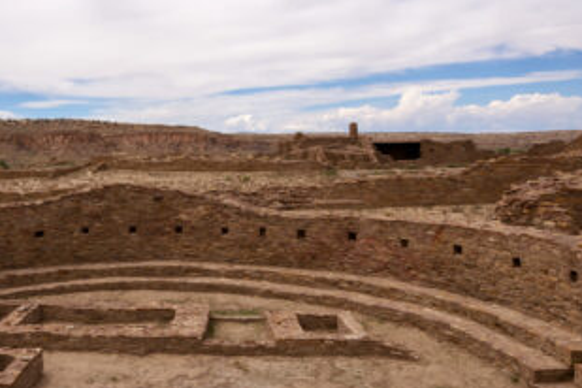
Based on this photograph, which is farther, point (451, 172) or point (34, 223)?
point (451, 172)

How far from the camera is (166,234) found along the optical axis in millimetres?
16950

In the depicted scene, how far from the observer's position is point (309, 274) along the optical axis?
16144mm

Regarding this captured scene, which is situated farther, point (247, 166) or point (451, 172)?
point (247, 166)

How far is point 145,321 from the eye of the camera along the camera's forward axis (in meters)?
13.1

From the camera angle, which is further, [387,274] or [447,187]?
[447,187]

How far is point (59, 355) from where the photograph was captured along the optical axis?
436 inches

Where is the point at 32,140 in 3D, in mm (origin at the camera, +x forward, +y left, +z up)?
(67118, 31133, 6642)

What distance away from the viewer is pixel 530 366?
11.5 m

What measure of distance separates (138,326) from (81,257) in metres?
4.96

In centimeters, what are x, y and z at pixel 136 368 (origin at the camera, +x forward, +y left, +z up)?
(1080, 294, -333)

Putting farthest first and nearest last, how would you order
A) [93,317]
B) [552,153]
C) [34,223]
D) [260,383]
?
1. [552,153]
2. [34,223]
3. [93,317]
4. [260,383]

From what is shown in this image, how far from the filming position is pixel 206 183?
22.8 metres

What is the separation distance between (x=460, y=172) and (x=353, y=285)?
8.25 m

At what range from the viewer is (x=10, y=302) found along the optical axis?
12.9m

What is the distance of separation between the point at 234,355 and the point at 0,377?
4569mm

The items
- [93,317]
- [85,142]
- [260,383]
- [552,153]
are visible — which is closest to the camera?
[260,383]

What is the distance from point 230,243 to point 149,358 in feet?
19.7

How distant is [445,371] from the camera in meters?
11.8

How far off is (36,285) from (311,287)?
7.07 m

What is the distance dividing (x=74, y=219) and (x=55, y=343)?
5496 millimetres

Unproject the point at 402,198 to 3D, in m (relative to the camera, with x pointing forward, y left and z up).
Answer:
(21.35, -3.23, -0.25)

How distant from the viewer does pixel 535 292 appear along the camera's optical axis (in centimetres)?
1342
